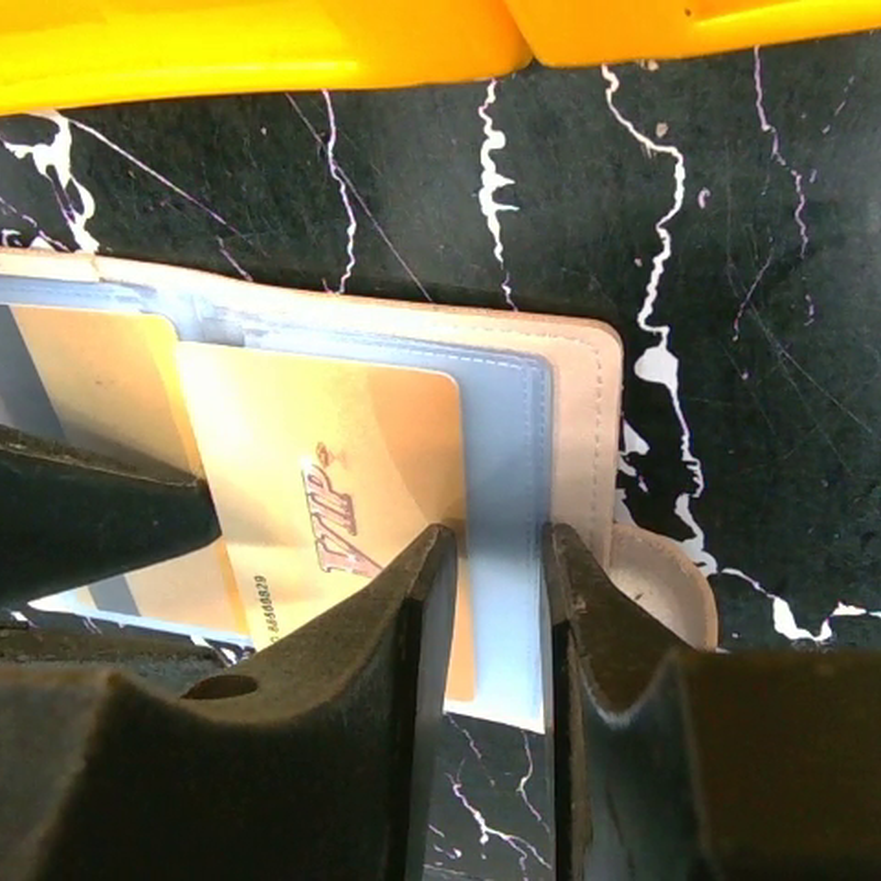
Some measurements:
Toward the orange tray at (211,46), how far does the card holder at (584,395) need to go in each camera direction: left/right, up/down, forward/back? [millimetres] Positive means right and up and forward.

[-43, 34, -48]

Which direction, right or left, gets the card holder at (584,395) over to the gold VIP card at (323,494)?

left

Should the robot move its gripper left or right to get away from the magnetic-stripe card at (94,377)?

right

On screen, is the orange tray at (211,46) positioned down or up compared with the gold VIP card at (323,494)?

up

